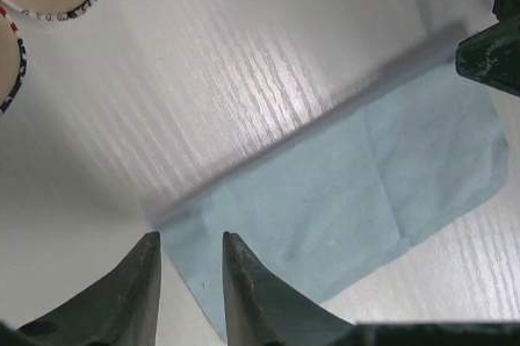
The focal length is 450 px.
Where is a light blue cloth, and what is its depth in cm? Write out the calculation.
Location: (336, 204)
Edge pixels: (189, 287), (496, 116)
Span in the image = √((496 - 189)² + (287 - 116)²) = 351 px
Actual span ≈ 13.9 cm
Distance from the camera = focal length × actual span / span in the image = 450 × 13.9 / 351 = 17.8 cm
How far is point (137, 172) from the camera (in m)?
0.154
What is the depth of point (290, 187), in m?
0.168
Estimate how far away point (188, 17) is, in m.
0.145
